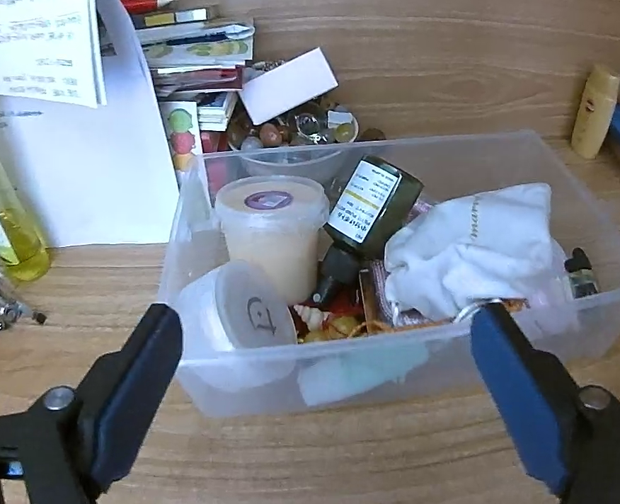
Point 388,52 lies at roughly 36.0cm from the camera.
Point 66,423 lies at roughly 7.0cm from the camera.
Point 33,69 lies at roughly 19.3cm from the camera.
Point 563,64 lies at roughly 36.8cm from the camera.
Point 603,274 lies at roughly 22.3cm from the camera.
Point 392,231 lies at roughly 24.7cm from the camera.
